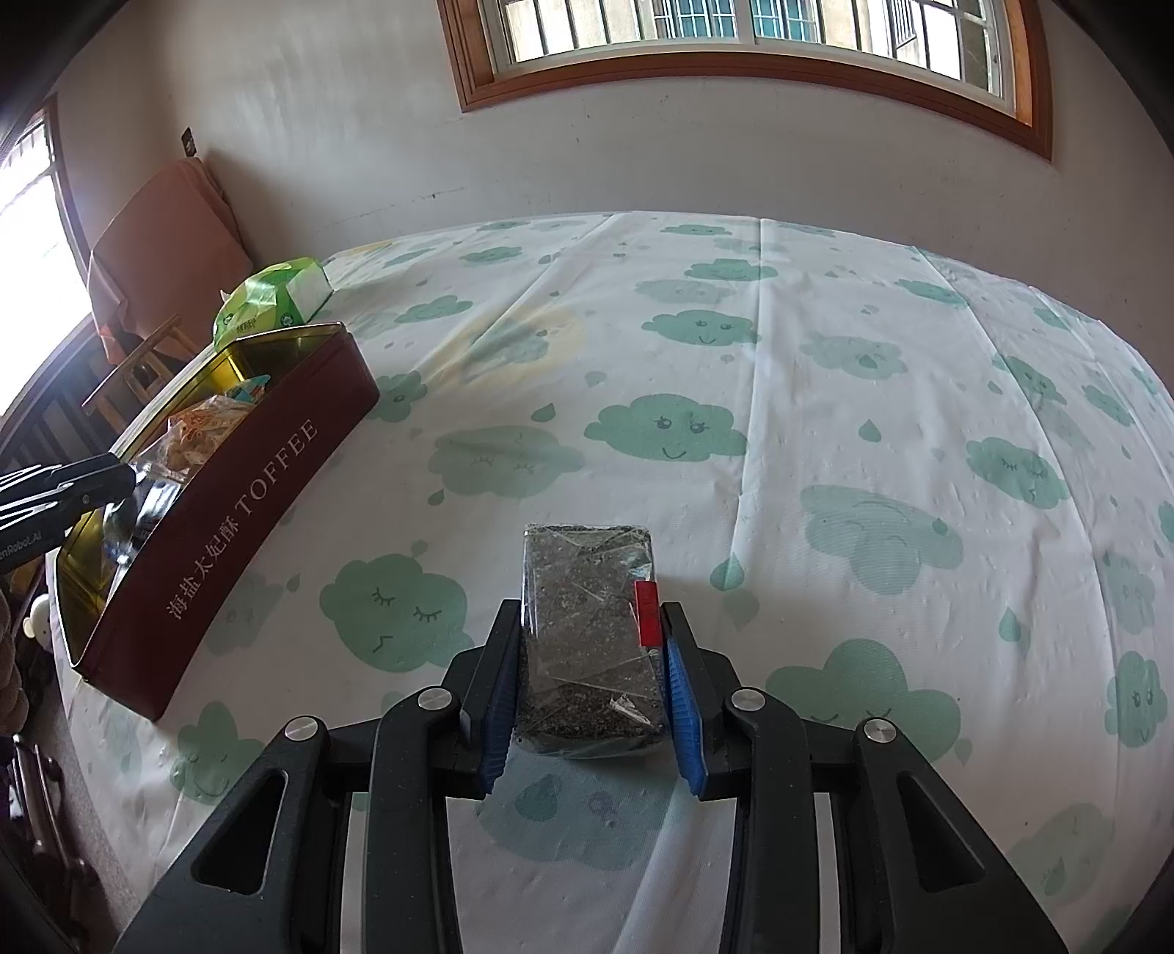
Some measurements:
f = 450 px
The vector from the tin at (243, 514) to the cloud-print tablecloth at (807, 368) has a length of 28.9 cm.
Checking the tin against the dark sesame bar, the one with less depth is the dark sesame bar.
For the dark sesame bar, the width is 3.4 cm.
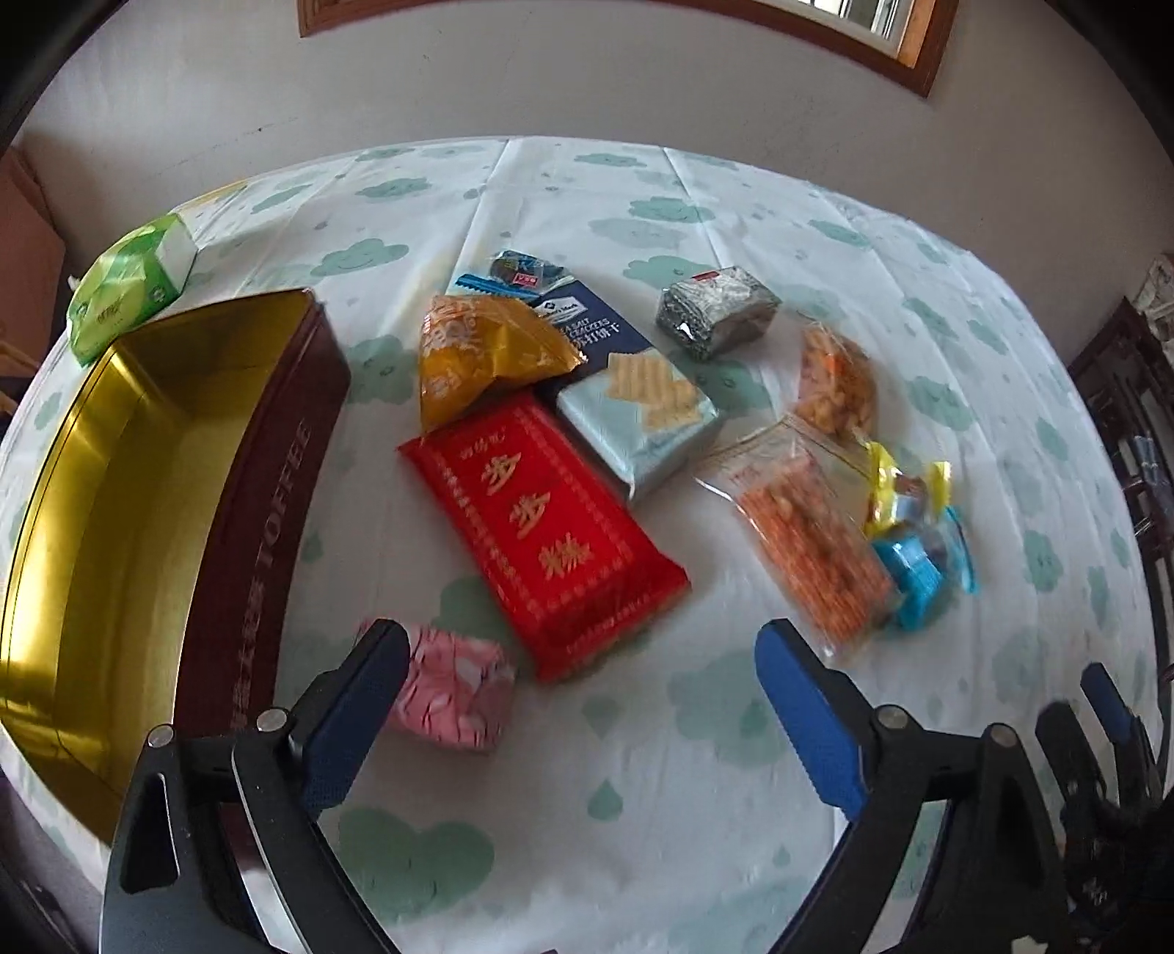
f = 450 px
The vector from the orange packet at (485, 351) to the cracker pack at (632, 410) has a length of 6.2 cm.
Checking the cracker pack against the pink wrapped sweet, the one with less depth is the pink wrapped sweet.
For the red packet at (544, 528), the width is 5.3 cm.
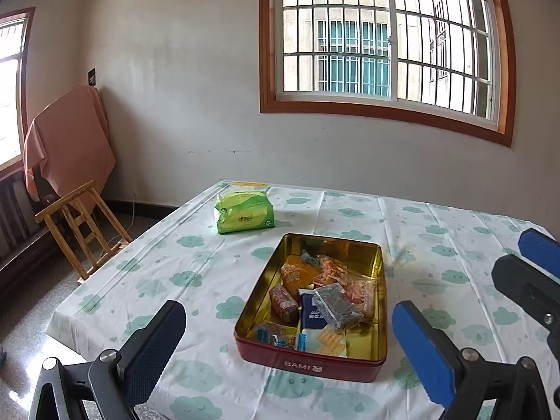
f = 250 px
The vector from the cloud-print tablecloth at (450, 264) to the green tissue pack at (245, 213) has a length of 46.5 cm.
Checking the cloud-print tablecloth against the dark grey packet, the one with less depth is the dark grey packet.
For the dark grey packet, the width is 3.9 cm.
